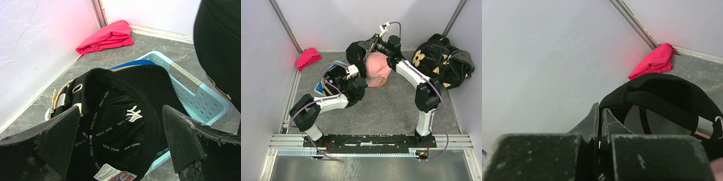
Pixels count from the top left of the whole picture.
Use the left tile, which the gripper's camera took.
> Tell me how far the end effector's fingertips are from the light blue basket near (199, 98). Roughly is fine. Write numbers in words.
two hundred nine millimetres
